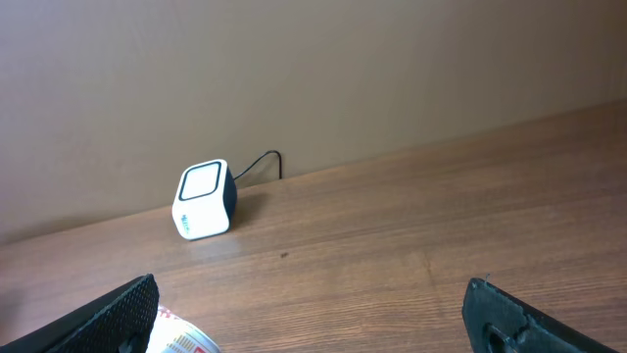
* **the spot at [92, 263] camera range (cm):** 54.6
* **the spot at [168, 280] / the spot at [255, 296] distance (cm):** 15.2
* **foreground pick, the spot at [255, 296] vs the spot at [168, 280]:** spot at [255, 296]
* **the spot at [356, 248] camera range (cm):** 39.7
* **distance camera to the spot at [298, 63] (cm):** 56.0
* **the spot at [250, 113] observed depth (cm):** 60.3
